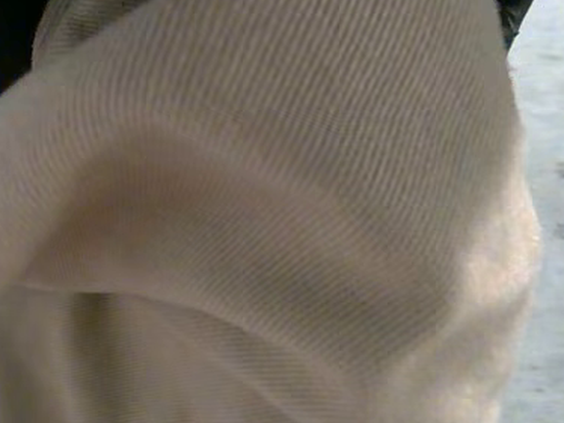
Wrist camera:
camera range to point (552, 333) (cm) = 47.5
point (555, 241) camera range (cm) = 50.4
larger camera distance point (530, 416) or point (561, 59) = point (561, 59)
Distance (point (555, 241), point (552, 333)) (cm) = 7.7
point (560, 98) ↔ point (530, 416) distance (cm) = 28.5
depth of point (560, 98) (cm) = 55.8
